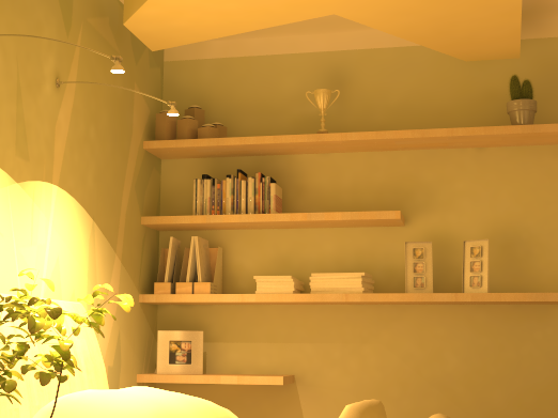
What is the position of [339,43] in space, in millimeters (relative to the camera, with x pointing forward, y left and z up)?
(5127, -327, 899)

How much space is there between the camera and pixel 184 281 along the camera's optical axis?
4.98 meters

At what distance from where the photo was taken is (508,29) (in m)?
4.34

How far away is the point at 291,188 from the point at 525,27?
4.85 ft

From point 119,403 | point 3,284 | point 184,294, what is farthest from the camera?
point 184,294

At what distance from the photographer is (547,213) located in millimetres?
4788

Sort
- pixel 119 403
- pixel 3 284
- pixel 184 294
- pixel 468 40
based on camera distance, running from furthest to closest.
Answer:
1. pixel 184 294
2. pixel 468 40
3. pixel 3 284
4. pixel 119 403

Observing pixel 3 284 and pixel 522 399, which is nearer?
pixel 3 284

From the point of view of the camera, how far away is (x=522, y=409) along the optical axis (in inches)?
184

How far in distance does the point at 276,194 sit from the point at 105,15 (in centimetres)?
123

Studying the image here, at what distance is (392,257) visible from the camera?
4.91 meters

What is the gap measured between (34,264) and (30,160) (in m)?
0.40

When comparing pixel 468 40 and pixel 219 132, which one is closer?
pixel 468 40

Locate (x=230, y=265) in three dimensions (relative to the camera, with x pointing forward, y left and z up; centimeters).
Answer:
(507, 26, -30)

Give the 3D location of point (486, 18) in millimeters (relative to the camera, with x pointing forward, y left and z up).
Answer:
(4194, -917, 841)

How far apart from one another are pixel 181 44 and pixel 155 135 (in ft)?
2.10

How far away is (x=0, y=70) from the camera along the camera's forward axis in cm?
342

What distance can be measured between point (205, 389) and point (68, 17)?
2.08 meters

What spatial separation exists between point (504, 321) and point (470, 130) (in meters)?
0.96

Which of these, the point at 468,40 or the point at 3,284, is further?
the point at 468,40

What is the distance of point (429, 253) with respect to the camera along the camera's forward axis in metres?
4.73

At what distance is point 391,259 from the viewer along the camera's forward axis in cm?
491

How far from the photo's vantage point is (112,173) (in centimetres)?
451
